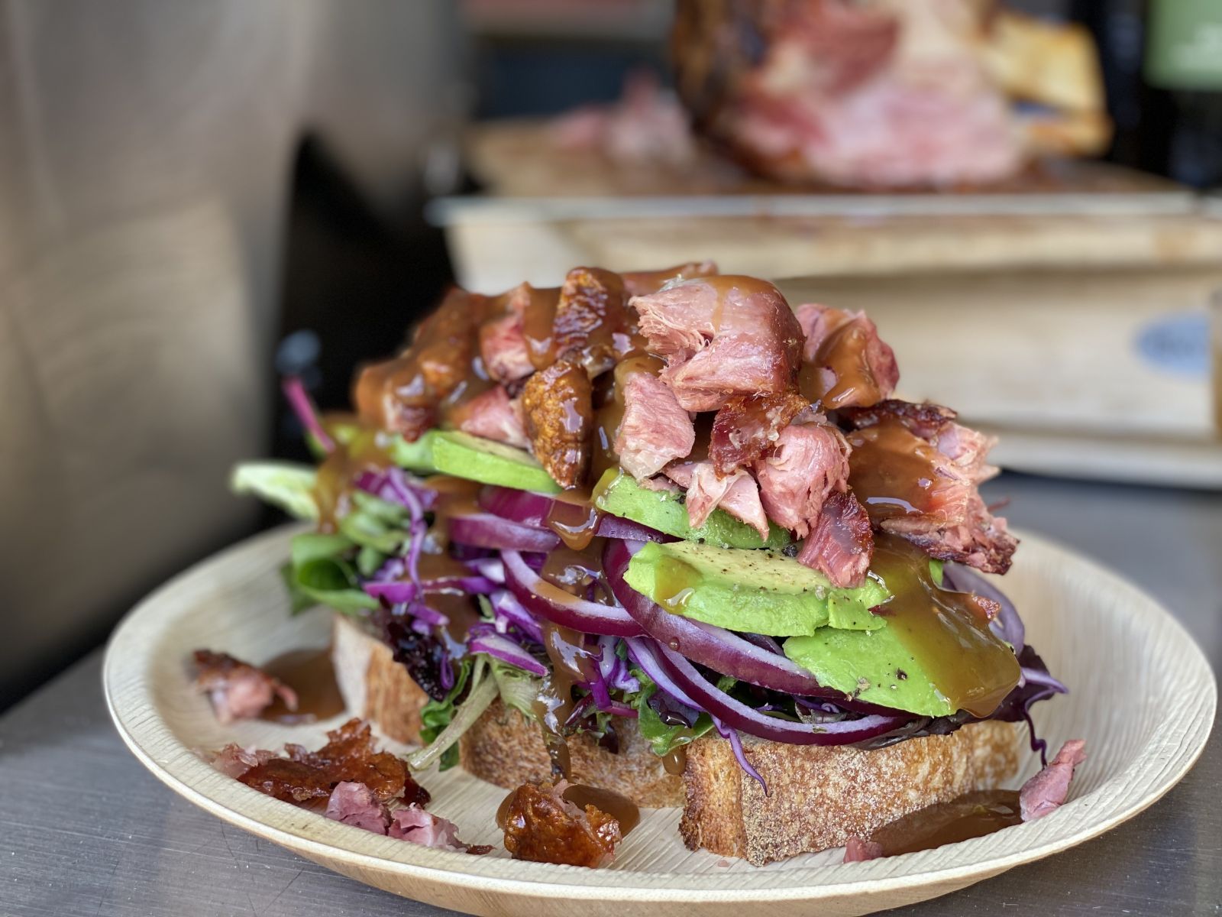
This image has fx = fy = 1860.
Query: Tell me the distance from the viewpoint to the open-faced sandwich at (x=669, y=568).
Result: Maybe 34.7 centimetres.
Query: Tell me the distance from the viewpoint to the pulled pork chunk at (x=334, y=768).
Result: Maybe 37.2 centimetres.
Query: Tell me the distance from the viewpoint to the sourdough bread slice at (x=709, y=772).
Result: Maybe 36.2 centimetres.
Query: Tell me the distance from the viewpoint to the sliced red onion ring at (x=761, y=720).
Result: Maybe 35.6 centimetres.
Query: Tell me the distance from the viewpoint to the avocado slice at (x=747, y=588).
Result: Maybe 34.6 centimetres.
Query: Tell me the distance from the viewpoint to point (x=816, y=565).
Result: Maybe 34.9 centimetres.
